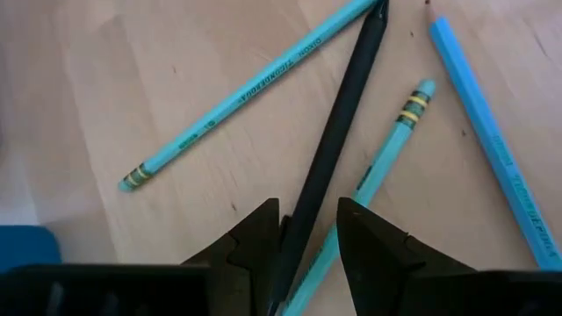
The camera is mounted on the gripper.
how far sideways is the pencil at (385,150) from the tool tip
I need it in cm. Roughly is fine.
Something like 3 cm to the right.
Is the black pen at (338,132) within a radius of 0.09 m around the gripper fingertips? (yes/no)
yes
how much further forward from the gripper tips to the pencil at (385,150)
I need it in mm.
Roughly 14 mm.
